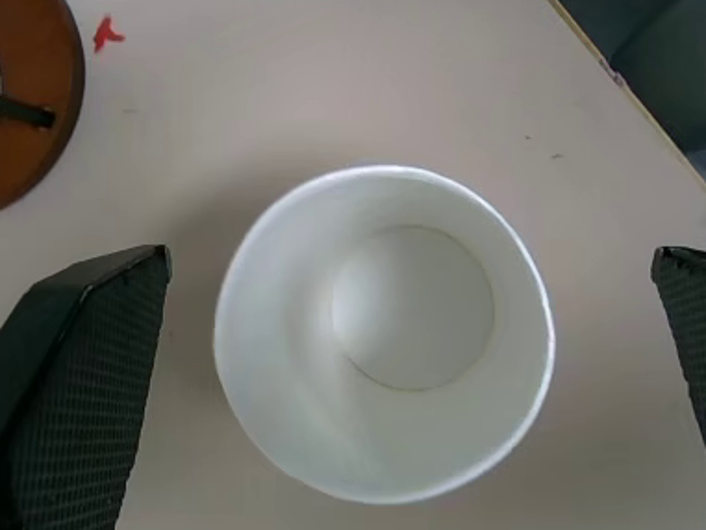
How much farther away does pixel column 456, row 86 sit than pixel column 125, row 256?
15.3 cm

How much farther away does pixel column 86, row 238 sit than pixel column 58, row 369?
19.5 cm

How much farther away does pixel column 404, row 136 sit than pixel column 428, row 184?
8.1 cm

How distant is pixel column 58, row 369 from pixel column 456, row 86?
20.1 cm

